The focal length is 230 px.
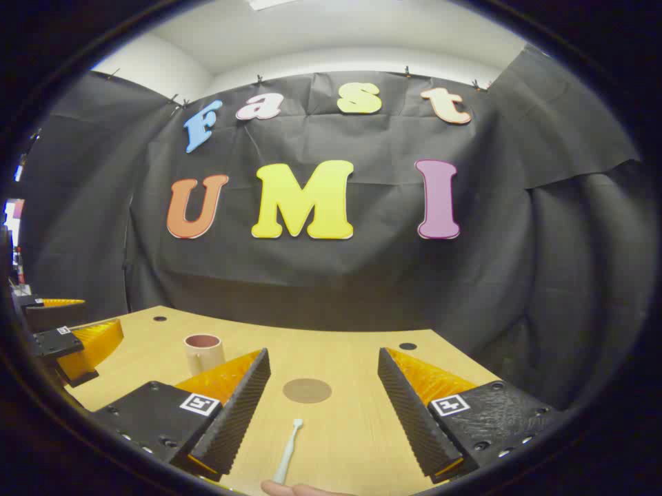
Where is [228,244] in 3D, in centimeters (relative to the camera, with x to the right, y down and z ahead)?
(-38.1, -1.8, 75.9)

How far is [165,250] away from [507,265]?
1.38m

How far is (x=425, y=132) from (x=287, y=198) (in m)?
0.62

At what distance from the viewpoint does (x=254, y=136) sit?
824 mm

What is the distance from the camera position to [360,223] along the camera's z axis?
0.71 metres

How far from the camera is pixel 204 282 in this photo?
74.7 centimetres

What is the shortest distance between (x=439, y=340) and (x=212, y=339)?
62.4cm

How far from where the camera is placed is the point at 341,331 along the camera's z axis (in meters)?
0.70

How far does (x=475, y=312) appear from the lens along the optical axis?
0.64 metres

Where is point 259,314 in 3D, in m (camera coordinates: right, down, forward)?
(-0.257, 0.271, 0.732)

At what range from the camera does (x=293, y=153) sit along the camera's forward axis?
0.79m

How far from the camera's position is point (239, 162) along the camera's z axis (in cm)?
81.9

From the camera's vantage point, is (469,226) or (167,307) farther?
(167,307)

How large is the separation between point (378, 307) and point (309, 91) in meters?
1.15

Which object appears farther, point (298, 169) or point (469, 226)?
point (298, 169)

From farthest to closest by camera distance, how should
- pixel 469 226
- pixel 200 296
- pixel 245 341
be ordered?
pixel 200 296 → pixel 469 226 → pixel 245 341

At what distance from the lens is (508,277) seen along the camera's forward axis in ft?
1.99

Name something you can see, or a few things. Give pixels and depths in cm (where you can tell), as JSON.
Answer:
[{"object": "round brown coaster", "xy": [307, 390], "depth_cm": 33.9}, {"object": "pale toothbrush", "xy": [289, 448]}, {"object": "desktop", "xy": [346, 427]}, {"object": "cup", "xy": [203, 353], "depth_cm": 30.6}]
